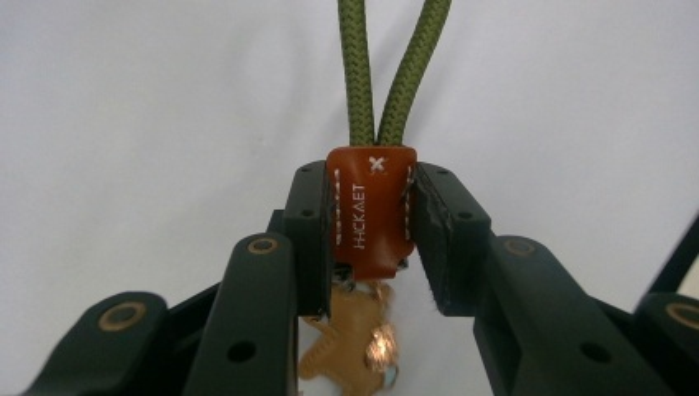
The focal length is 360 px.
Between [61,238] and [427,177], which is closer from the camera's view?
[427,177]

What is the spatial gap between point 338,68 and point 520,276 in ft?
0.358

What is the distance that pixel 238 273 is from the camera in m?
0.067

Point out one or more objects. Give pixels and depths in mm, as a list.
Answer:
- tan leather charm (350, 350): 120 mm

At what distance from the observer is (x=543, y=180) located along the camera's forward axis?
0.505ft

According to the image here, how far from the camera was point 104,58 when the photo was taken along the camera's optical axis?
13.6cm

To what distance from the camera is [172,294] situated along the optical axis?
143mm

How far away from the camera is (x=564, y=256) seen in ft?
0.514

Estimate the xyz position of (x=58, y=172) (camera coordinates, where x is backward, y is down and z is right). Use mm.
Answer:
(-137, -10, -112)

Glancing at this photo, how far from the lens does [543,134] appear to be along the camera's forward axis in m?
0.153

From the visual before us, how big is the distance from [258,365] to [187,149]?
11.3 cm

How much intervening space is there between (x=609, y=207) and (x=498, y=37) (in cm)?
8.9

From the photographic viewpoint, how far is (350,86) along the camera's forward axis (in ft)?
0.324

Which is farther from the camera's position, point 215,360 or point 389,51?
point 389,51

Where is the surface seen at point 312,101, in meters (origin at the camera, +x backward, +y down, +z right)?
(-0.144, -0.039, -0.015)

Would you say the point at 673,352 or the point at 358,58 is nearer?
the point at 673,352

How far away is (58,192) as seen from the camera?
0.450ft

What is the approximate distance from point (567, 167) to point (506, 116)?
36 mm
